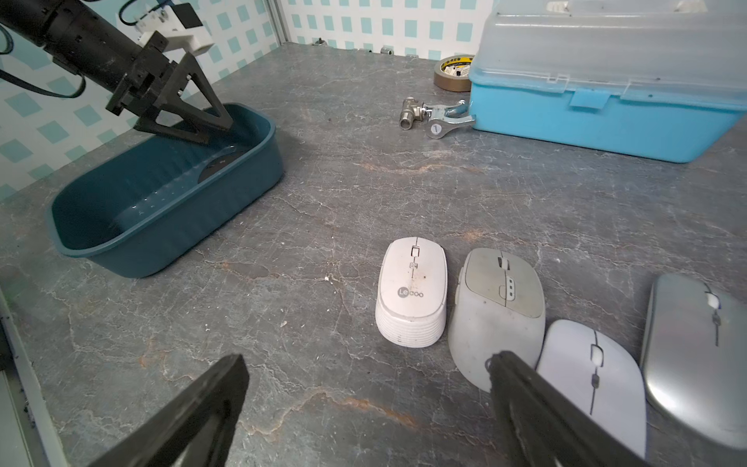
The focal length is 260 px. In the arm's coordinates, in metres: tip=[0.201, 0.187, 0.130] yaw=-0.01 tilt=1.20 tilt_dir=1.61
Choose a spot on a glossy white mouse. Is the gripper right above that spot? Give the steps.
Glossy white mouse: pixel (411, 295)
Spot straight below the gripper: (390, 426)
Gap right in the image ≈ 0.022 m
Gap up in the image ≈ 0.076 m
Image right, in the arm's axes = (cos(yaw), sin(yaw)) = (cos(-0.01), sin(-0.01)) = (1.000, -0.010)
Image up, in the arm's axes = (-sin(yaw), cos(yaw)) = (0.010, 1.000)
Move = gap right * image right + gap up * image up = 0.022 * (1.000, -0.010) + 0.076 * (0.010, 1.000) = (0.023, 0.076) m
Target = tip + move = (0.201, 0.187) + (0.023, 0.076) = (0.224, 0.263) m
Distance to move = sqrt(0.023^2 + 0.076^2) = 0.079 m
Lined up (within 0.02 m)? 0.079 >= 0.02, so no
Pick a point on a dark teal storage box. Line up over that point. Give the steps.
Dark teal storage box: pixel (136, 211)
Spot straight below the gripper: (390, 426)
Gap right in the image ≈ -0.342 m
Gap up in the image ≈ 0.231 m
Image right, in the arm's axes = (cos(yaw), sin(yaw)) = (cos(-0.01), sin(-0.01)) = (1.000, -0.010)
Image up, in the arm's axes = (-sin(yaw), cos(yaw)) = (0.010, 1.000)
Move = gap right * image right + gap up * image up = -0.342 * (1.000, -0.010) + 0.231 * (0.010, 1.000) = (-0.340, 0.234) m
Target = tip + move = (0.201, 0.187) + (-0.340, 0.234) = (-0.139, 0.421) m
Distance to move = sqrt((-0.340)^2 + 0.234^2) = 0.413 m
Already lined up (within 0.02 m)? 0.413 >= 0.02, so no
